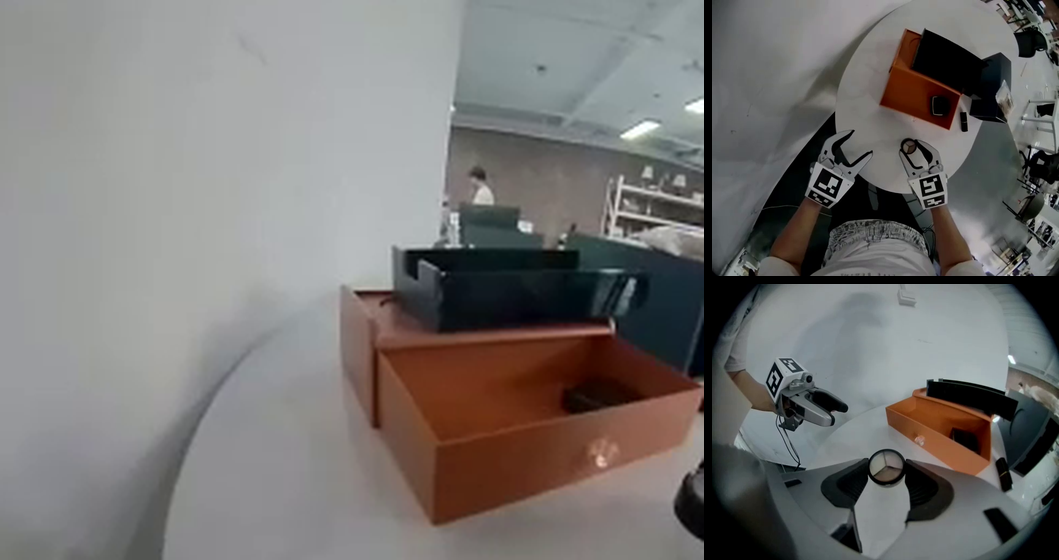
Prompt: depth of the open orange box at [519, 461]
Response: ~0.201 m

Prompt: depth of the spot at [473, 416]
Response: ~0.313 m

Prompt: depth of the spot at [454, 44]
Response: ~1.905 m

Prompt: depth of the spot at [608, 553]
Response: ~0.151 m

